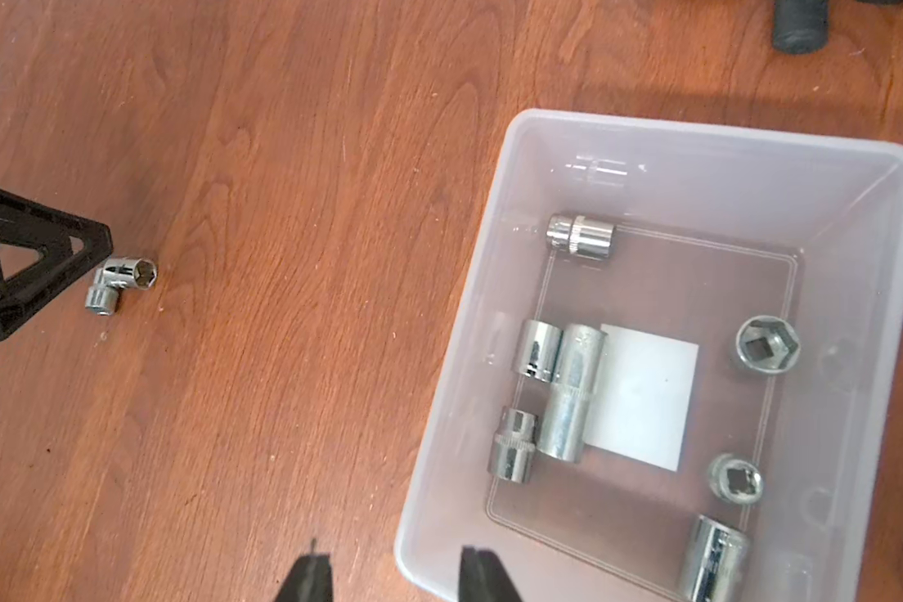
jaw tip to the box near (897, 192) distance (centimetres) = 15.6
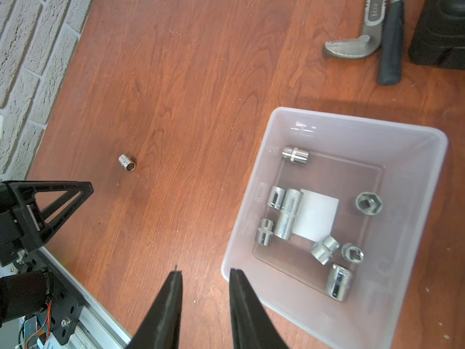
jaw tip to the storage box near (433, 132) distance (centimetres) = 16.4
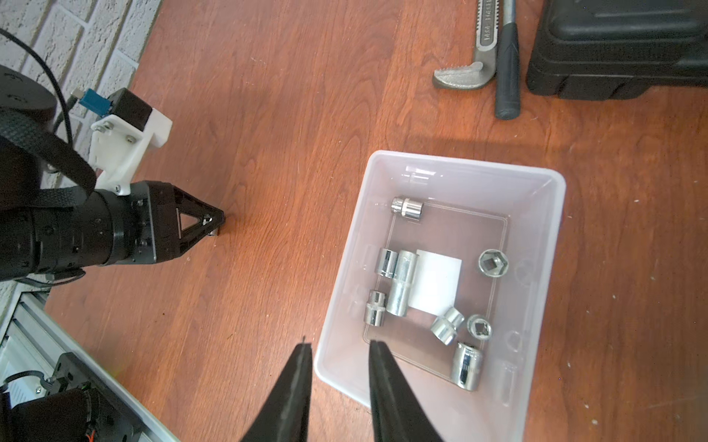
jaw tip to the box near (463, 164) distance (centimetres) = 12.3
